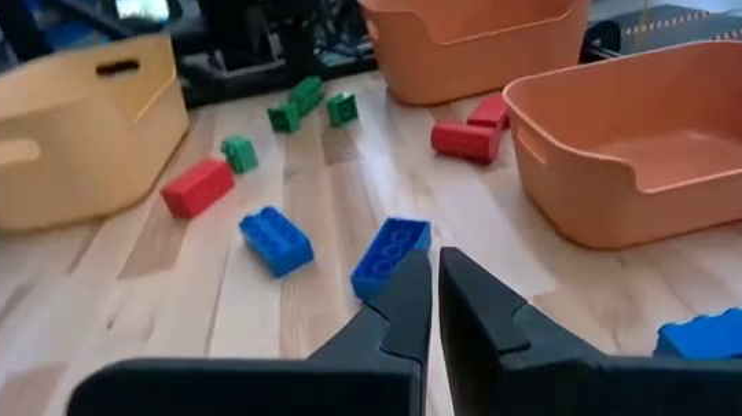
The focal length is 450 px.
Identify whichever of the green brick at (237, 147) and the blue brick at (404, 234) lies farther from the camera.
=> The green brick
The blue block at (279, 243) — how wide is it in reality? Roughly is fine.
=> 3 centimetres
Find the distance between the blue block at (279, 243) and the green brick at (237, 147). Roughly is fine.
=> 18 centimetres
